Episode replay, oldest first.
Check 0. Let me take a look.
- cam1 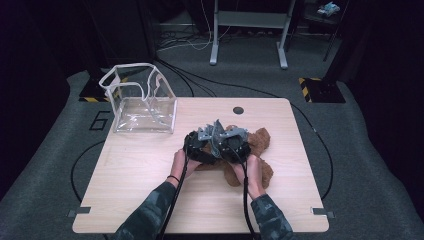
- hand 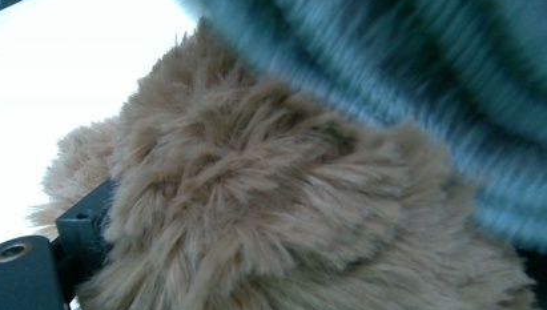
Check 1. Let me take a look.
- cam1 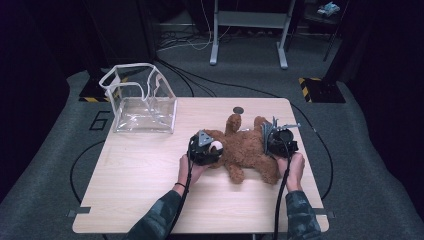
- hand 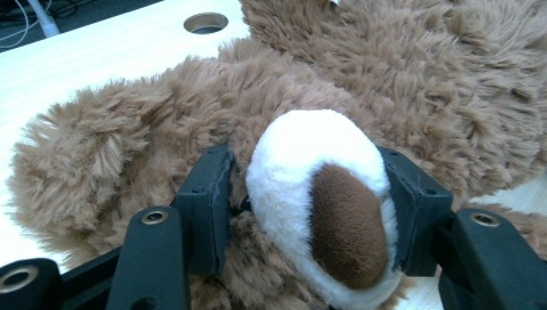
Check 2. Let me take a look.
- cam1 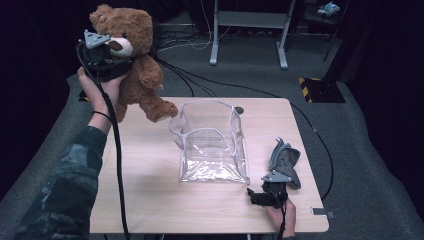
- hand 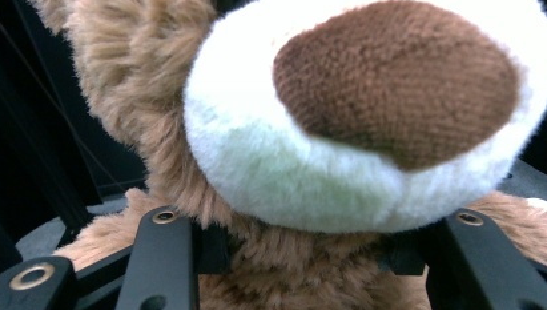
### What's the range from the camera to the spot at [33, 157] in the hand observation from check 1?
Around 0.071 m.

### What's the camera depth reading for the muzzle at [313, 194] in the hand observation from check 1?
Around 0.072 m.

